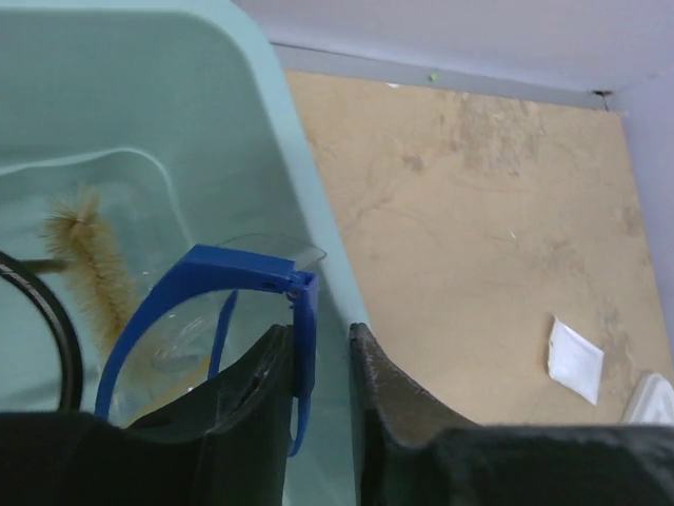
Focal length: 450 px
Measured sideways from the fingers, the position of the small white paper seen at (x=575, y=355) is 25 centimeters right.
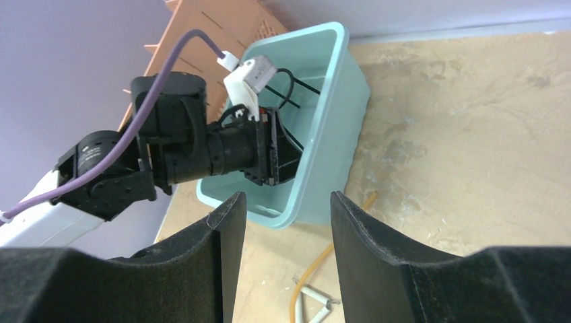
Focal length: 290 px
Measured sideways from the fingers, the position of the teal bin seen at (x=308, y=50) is 3 centimeters right.
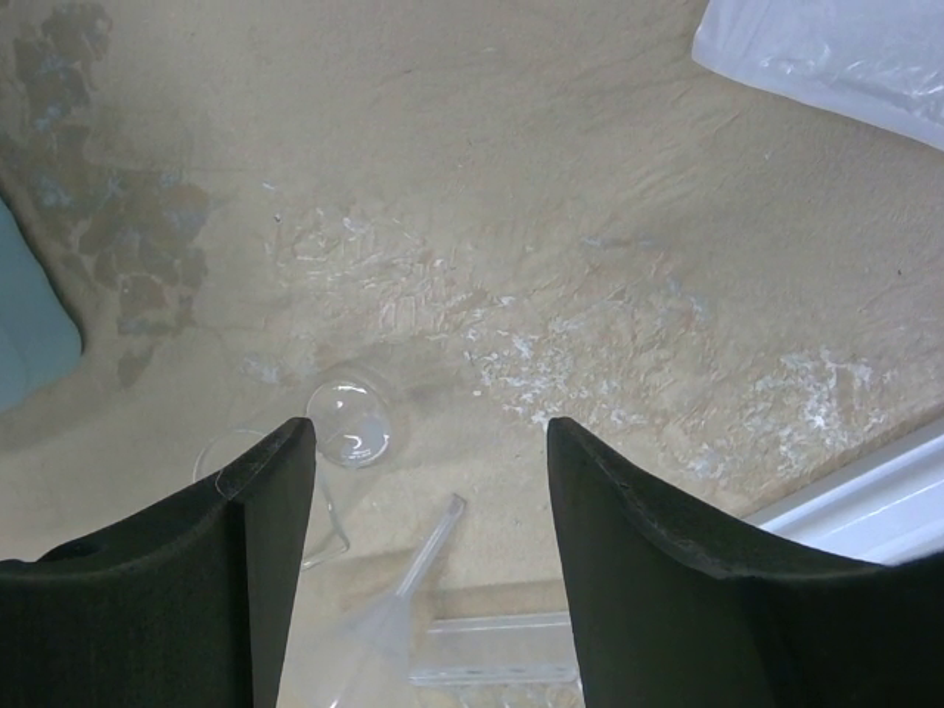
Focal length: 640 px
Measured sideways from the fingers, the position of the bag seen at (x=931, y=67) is 14 centimeters right.
